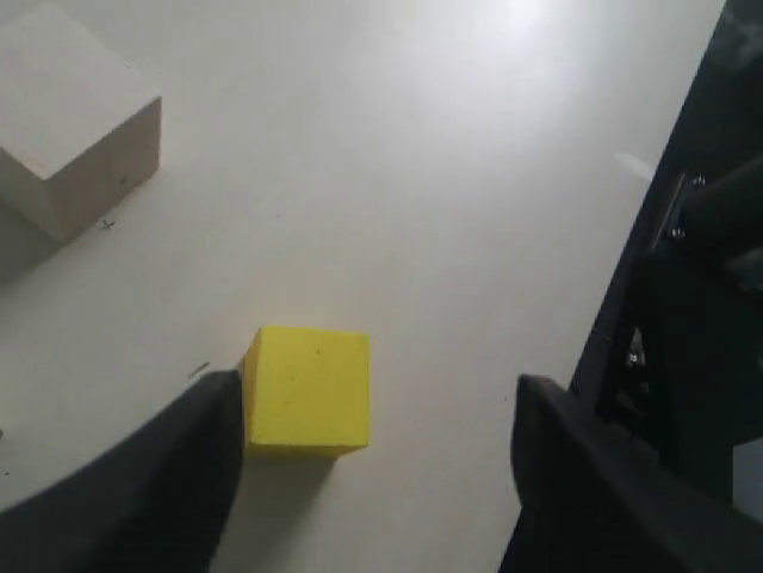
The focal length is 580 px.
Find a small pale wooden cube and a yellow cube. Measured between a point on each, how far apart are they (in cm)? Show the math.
Small pale wooden cube: pixel (80, 114), depth ~ 30.3 cm
Yellow cube: pixel (305, 375), depth ~ 30.1 cm
Difference across the image ~ 17.6 cm
Depth difference = 30.3 - 30.1 = 0.2 cm
Straight-line distance = sqrt(difference across the image**2 + depth difference**2) = sqrt(17.6**2 + 0.2**2) = 17.6 cm
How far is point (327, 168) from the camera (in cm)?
43.3
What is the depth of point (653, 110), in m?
0.580
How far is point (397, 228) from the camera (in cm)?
43.1
